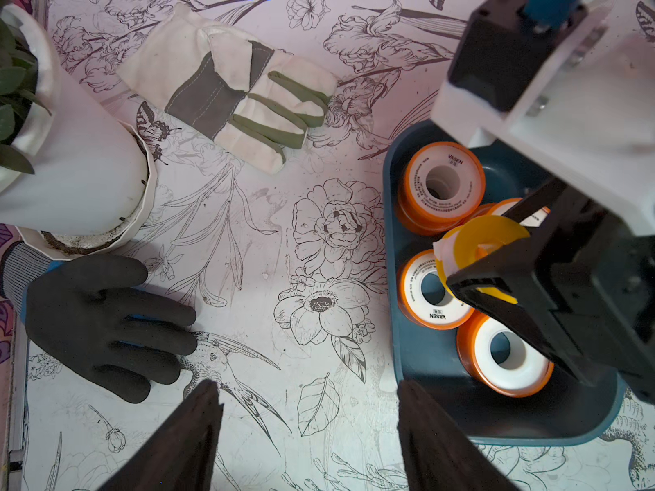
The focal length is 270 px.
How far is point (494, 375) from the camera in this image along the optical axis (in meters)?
0.252

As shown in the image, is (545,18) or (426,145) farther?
(426,145)

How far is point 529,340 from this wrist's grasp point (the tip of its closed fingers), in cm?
12.4

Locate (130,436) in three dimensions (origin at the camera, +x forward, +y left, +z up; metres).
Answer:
(0.274, 0.203, -0.184)

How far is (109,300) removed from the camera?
27.0 centimetres

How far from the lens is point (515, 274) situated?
0.122 metres

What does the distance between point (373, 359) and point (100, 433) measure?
0.292 metres

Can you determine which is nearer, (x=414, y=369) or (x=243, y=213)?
(x=414, y=369)

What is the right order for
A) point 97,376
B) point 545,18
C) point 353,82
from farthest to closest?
1. point 353,82
2. point 97,376
3. point 545,18

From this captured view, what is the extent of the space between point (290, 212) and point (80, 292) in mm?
228

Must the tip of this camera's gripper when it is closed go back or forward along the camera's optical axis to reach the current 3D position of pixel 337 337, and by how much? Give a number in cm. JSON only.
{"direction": "forward", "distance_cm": 19.3}

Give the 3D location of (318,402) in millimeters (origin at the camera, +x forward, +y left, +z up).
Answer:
(278, 11, -147)

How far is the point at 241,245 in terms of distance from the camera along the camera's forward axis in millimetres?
307

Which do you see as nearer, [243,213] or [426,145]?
[426,145]

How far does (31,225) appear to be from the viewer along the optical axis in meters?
0.241

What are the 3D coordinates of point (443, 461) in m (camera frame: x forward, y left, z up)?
(0.069, -0.027, -0.048)

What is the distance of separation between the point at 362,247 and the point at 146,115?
31.6 cm

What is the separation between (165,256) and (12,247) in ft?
0.598

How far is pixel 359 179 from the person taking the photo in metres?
0.319

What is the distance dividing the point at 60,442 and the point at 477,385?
0.426 meters

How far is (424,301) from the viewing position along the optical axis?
0.267 meters

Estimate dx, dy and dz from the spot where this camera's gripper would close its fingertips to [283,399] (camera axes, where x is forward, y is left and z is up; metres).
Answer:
(0.183, 0.040, -0.097)

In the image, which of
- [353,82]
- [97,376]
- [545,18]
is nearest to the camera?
[545,18]

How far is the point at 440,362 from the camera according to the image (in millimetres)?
280

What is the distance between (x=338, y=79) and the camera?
341 millimetres

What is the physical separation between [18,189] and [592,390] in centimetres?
46.2

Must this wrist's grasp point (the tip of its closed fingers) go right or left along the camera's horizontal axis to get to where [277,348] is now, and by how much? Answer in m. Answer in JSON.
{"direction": "left", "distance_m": 0.048}
